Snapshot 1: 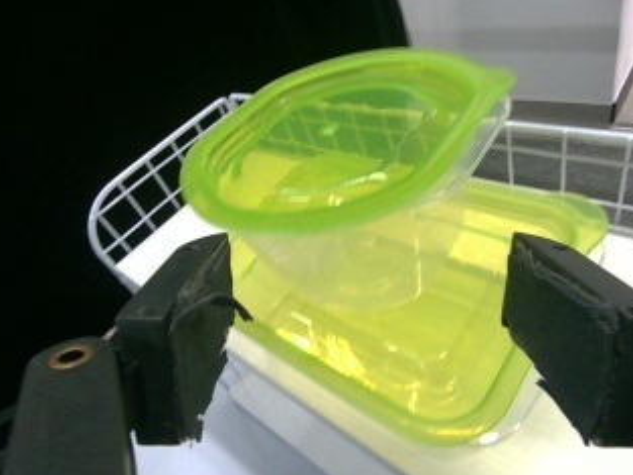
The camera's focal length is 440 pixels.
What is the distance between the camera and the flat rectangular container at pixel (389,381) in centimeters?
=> Roughly 14.4 centimetres.
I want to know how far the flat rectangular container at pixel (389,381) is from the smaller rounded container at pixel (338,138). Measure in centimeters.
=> Roughly 10.1 centimetres.
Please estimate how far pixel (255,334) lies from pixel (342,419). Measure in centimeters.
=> Roughly 5.4 centimetres.
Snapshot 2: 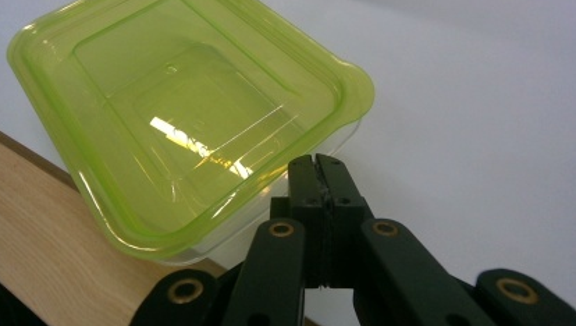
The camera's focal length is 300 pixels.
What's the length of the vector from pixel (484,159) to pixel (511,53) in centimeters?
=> Roughly 8.8 centimetres.
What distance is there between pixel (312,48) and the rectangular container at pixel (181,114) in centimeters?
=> Roughly 9.6 centimetres.
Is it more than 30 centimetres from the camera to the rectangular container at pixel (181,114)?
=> No.
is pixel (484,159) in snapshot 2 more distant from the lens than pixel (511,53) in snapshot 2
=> No.
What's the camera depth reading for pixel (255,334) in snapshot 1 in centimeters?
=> Roughly 17.2 centimetres.
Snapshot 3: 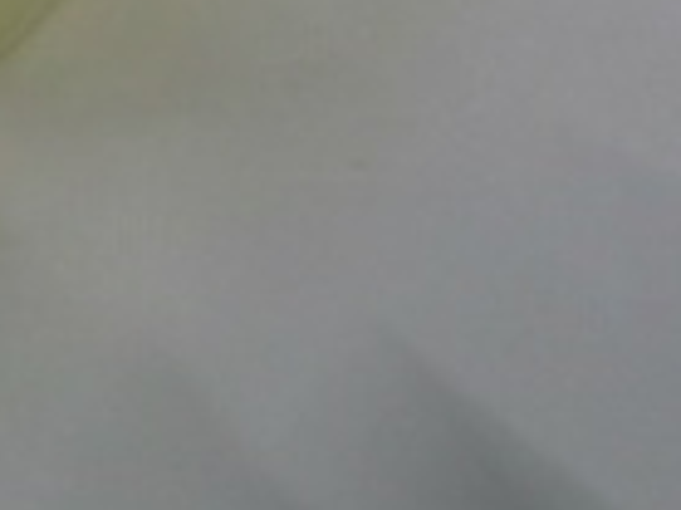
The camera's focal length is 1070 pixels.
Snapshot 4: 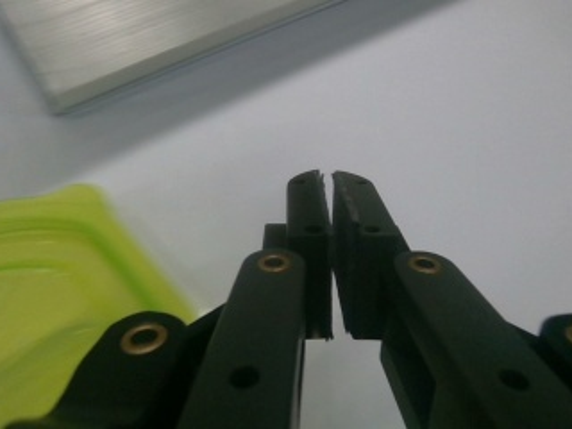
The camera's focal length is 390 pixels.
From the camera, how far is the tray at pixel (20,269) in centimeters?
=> Roughly 16.5 centimetres.
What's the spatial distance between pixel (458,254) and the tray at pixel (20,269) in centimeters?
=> Roughly 19.1 centimetres.
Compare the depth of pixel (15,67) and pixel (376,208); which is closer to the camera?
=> Pixel (376,208).
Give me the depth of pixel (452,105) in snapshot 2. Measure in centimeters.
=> Roughly 18.7 centimetres.
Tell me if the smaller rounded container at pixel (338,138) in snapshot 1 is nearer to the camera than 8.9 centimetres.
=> No.
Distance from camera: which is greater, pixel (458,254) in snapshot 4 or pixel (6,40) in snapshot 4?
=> Pixel (6,40) in snapshot 4.
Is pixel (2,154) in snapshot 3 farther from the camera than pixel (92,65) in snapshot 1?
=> No.
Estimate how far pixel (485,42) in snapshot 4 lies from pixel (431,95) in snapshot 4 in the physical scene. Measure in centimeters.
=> Roughly 7.3 centimetres.
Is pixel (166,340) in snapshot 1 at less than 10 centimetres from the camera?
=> Yes.
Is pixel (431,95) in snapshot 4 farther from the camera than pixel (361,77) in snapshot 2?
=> Yes.
